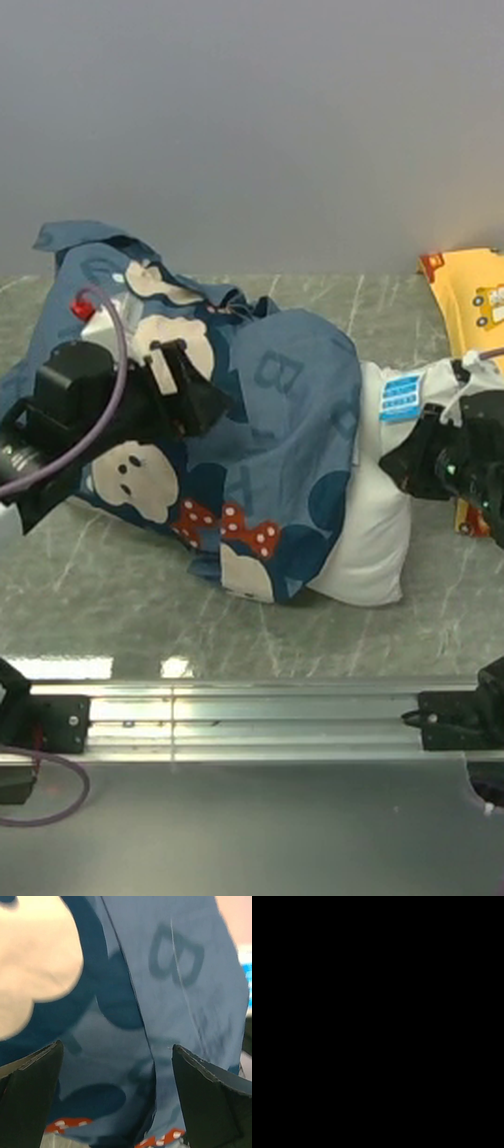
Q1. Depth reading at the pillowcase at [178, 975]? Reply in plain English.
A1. From where the picture was taken, the pillowcase at [178, 975] is about 18.7cm away.

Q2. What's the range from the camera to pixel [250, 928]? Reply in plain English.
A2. Pixel [250, 928] is at a depth of 61.0cm.

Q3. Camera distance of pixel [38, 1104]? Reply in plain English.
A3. Measured from the camera, pixel [38, 1104] is 10.8cm away.

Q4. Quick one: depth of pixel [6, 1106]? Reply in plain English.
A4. Looking through the camera, pixel [6, 1106] is about 8.0cm away.

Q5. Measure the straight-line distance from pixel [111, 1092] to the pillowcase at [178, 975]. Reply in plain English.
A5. As the crow flies, pixel [111, 1092] to the pillowcase at [178, 975] is 12.8cm.

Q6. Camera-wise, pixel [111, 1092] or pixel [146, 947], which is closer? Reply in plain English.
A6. Of pixel [111, 1092] and pixel [146, 947], the shallower in depth is pixel [146, 947].

